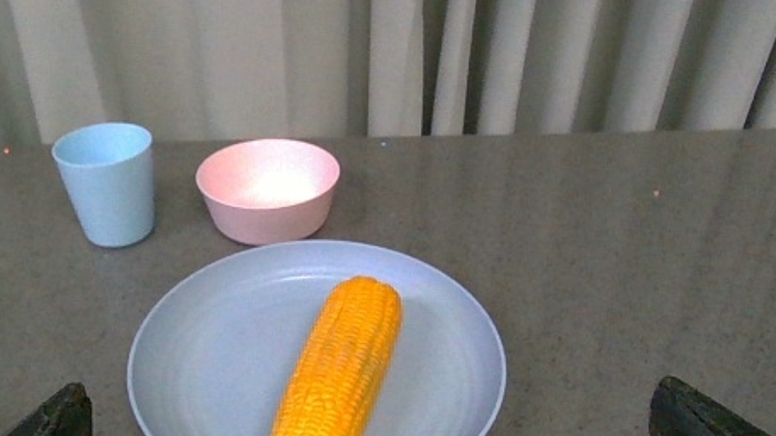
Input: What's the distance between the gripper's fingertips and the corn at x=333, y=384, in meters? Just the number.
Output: 0.259
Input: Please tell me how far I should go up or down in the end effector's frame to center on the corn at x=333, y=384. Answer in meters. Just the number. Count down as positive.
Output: 0.170
